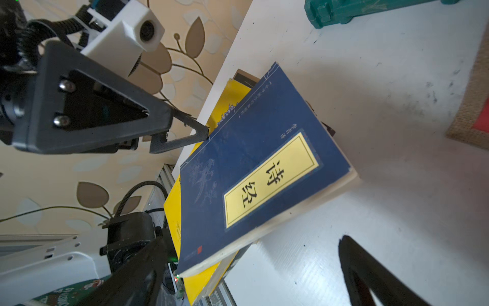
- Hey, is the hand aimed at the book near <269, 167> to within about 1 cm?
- no
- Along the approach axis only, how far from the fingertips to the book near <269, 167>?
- Approximately 50 mm.
